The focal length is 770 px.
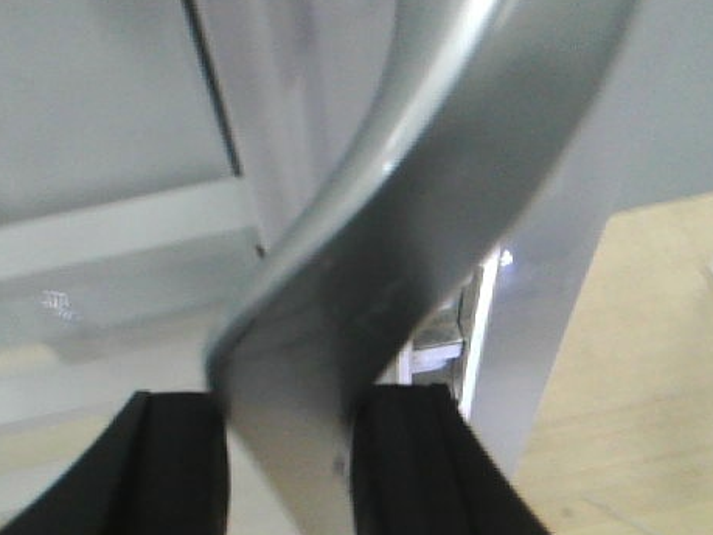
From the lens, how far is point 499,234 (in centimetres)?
9.2

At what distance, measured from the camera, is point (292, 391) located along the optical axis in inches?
4.16

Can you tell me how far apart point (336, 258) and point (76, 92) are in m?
0.15

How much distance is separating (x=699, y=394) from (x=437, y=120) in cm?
120.6

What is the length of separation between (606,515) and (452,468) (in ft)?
3.45

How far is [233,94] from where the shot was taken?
0.19m

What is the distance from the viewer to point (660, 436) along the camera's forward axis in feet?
3.72

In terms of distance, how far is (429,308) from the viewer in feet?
0.33

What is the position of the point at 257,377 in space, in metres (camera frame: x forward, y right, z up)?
(0.102, -0.013, -0.015)

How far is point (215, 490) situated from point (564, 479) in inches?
42.33

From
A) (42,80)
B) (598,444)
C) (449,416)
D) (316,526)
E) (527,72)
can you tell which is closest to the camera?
(527,72)

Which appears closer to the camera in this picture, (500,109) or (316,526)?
(500,109)

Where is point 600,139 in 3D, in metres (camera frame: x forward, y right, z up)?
(0.209, 0.064, 0.034)

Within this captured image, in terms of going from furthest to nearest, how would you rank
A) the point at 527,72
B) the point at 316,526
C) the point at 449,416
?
the point at 316,526 → the point at 449,416 → the point at 527,72

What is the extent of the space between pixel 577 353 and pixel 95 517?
119.3 centimetres

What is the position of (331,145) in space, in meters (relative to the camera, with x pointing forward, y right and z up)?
(0.202, -0.007, 0.032)

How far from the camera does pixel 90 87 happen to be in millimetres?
208

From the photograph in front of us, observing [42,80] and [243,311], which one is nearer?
[243,311]

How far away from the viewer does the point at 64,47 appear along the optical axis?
0.20m

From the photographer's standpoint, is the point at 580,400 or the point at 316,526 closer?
the point at 316,526

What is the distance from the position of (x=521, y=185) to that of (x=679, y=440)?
1.15m

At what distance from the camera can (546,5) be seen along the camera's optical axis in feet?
0.27

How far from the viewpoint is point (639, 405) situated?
1154mm
